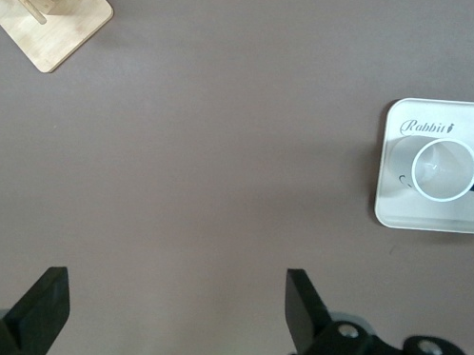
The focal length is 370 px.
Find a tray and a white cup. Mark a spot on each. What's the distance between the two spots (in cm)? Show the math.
Tray: at (473, 124), depth ~ 60.8 cm
White cup: at (435, 167), depth ~ 60.4 cm
Gap across the image ~ 9.7 cm
Depth gap = 60.8 - 60.4 = 0.4 cm
Total distance = sqrt(gap across the image**2 + depth gap**2) = sqrt(9.7**2 + 0.4**2) = 9.7 cm
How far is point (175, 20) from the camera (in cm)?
60.6
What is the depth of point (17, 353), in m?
0.088
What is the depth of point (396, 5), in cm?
59.0
